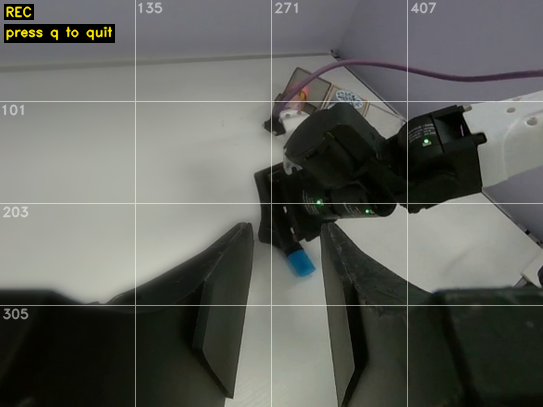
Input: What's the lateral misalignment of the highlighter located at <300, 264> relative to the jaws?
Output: For the highlighter located at <300, 264>: 0.7 cm right.
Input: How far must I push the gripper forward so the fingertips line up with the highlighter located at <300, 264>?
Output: 13.7 cm in the pointing direction.
